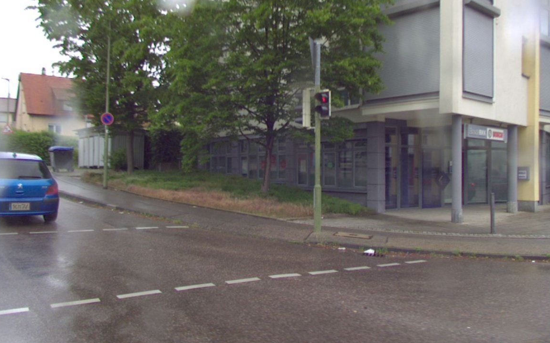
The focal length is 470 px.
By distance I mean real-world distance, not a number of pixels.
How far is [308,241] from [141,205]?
563cm

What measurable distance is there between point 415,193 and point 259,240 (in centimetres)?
910

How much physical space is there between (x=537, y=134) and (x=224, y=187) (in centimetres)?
1088

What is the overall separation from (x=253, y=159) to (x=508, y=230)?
38.8 ft

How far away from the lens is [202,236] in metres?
9.77

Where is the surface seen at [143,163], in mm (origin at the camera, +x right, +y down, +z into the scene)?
(-7050, -408, 25222)

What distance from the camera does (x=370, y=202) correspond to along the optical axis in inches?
606

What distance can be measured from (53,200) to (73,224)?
2.49ft

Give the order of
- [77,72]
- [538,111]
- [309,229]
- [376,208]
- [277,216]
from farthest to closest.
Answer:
[77,72] → [538,111] → [376,208] → [277,216] → [309,229]

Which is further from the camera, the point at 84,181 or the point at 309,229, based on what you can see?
the point at 84,181

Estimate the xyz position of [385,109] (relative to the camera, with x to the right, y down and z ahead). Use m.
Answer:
(3.32, -1.82, 14.28)

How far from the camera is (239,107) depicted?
43.3 ft

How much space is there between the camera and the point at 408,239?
32.4ft

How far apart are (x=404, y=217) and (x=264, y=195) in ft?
13.8

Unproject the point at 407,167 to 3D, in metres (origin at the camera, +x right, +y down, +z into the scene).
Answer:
(4.61, -0.13, 16.67)

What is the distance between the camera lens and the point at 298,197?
613 inches

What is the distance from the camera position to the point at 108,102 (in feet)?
55.4

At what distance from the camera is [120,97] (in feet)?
56.3

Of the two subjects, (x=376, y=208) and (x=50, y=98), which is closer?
(x=376, y=208)

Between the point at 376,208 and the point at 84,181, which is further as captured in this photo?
the point at 84,181

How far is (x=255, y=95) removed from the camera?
559 inches

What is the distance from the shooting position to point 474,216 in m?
14.7

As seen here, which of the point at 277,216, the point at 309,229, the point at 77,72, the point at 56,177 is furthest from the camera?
the point at 77,72
